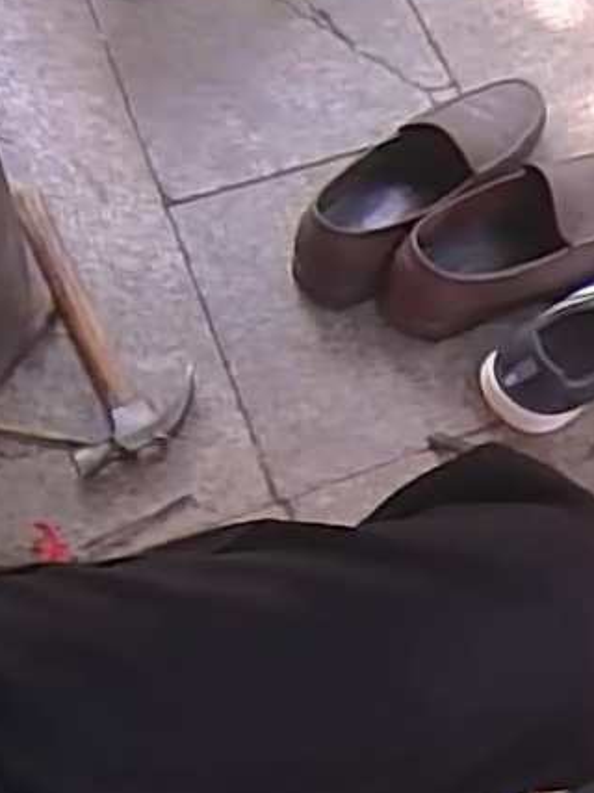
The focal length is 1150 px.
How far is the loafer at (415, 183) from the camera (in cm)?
103.8
